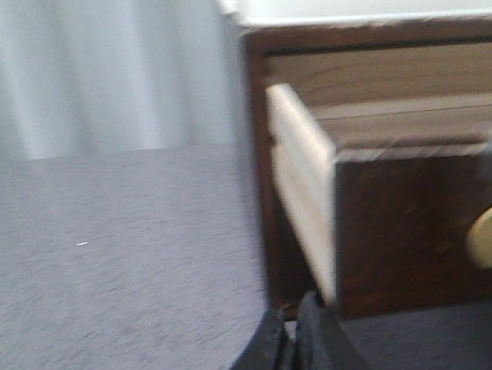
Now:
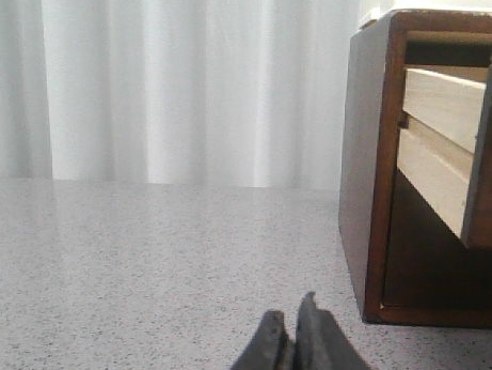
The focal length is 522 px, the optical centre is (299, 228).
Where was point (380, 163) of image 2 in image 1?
[259, 176]
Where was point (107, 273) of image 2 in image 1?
[1, 305]
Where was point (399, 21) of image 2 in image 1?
[251, 41]
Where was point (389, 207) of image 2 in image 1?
[276, 217]
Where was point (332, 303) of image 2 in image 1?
[240, 301]
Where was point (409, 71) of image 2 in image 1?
[269, 90]
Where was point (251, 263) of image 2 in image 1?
[154, 262]
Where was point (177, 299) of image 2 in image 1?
[82, 328]
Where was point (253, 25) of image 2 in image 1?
out of view
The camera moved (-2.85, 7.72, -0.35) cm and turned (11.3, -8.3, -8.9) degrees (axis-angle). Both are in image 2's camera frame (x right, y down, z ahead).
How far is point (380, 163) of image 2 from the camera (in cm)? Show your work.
Match in image 1: (259, 176)
Lens distortion: small
With the camera's turn undone = (259, 176) rotated by (-11.3, 8.3, 8.9) degrees = (335, 279)
Parallax in y = 279 - 163 = 116 px
Pixels from centre = 279 - 228 = 51 px
Depth = (focal length · move down - pixels from centre · move ahead) / parallax = (522 · 7.72 - 51 · (-0.35)) / 116 = (4029.84 - (-17.85)) / 116 = 4047.69 / 116 = 34.9 cm
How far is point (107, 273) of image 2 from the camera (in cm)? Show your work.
Match in image 1: (1, 305)
Lens distortion: small
With the camera's turn undone = (1, 305) rotated by (-11.3, 8.3, 8.9) degrees = (69, 364)
Parallax in y = 364 - 273 = 91 px
Pixels from centre = 364 - 228 = 136 px
Depth = (focal length · move down - pixels from centre · move ahead) / parallax = (522 · 7.72 - 136 · (-0.35)) / 91 = (4029.84 - (-47.6)) / 91 = 4077.44 / 91 = 44.8 cm
